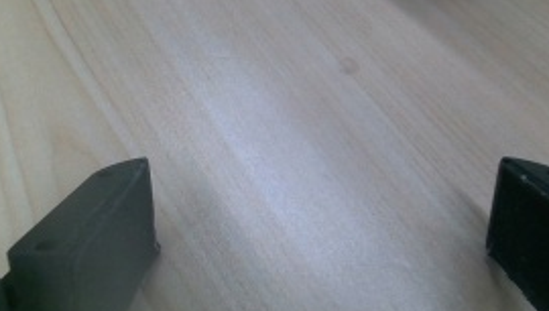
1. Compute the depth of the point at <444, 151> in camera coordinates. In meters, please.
About 0.11 m from the camera.
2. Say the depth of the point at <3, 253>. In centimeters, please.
About 10 cm.
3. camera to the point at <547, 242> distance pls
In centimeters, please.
It's about 7 cm away.
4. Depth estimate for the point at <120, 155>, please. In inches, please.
Roughly 5 in from the viewpoint.
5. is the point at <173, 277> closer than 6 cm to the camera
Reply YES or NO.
NO.
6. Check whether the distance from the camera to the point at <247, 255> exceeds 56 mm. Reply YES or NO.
YES.
